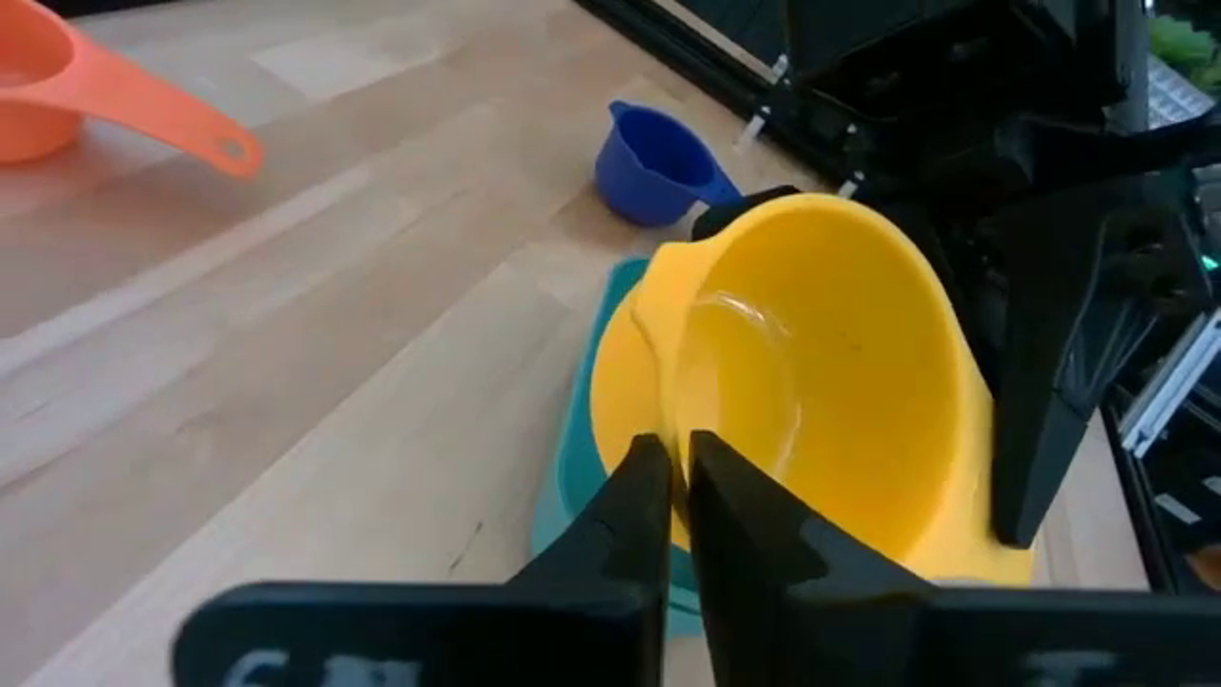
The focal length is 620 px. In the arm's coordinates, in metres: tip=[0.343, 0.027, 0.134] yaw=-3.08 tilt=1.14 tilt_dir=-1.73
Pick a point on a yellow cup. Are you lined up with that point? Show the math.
Yellow cup: pixel (783, 344)
Spot straight below the gripper: (465, 667)
Error right in the picture ≈ 0.035 m
Error up in the picture ≈ 0.043 m
Picture right, in the arm's axes = (cos(yaw), sin(yaw)) = (cos(-3.08), sin(-3.08)) = (-0.998, -0.062)
Picture up, in the arm's axes = (-sin(yaw), cos(yaw)) = (0.062, -0.998)
Move = error right × picture right + error up × picture up = 0.035 × (-0.998, -0.062) + 0.043 × (0.062, -0.998) = (-0.032, -0.045) m
Target = tip + move = (0.343, 0.027) + (-0.032, -0.045) = (0.311, -0.018) m
Length of the move = √((-0.032)² + (-0.045)²) = 0.055 m
Lined up (within 0.02 m)? 0.055 ≥ 0.02, so no
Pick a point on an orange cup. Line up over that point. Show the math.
Orange cup: pixel (69, 83)
Spot straight below the gripper: (465, 667)
Error right in the picture ≈ -0.189 m
Error up in the picture ≈ 0.164 m
Picture right, in the arm's axes = (cos(yaw), sin(yaw)) = (cos(-3.08), sin(-3.08)) = (-0.998, -0.062)
Picture up, in the arm's axes = (-sin(yaw), cos(yaw)) = (0.062, -0.998)
Move = error right × picture right + error up × picture up = -0.189 × (-0.998, -0.062) + 0.164 × (0.062, -0.998) = (0.199, -0.152) m
Target = tip + move = (0.343, 0.027) + (0.199, -0.152) = (0.542, -0.125) m
Length of the move = √(0.199² + (-0.152)²) = 0.250 m
Lined up already (within 0.02 m)? 0.250 ≥ 0.02, so no
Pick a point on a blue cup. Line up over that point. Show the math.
Blue cup: pixel (638, 187)
Spot straight below the gripper: (465, 667)
Error right in the picture ≈ 0.048 m
Error up in the picture ≈ 0.254 m
Picture right, in the arm's axes = (cos(yaw), sin(yaw)) = (cos(-3.08), sin(-3.08)) = (-0.998, -0.062)
Picture up, in the arm's axes = (-sin(yaw), cos(yaw)) = (0.062, -0.998)
Move = error right × picture right + error up × picture up = 0.048 × (-0.998, -0.062) + 0.254 × (0.062, -0.998) = (-0.032, -0.256) m
Target = tip + move = (0.343, 0.027) + (-0.032, -0.256) = (0.311, -0.229) m
Length of the move = √((-0.032)² + (-0.256)²) = 0.258 m
Lined up already (within 0.02 m)? 0.258 ≥ 0.02, so no
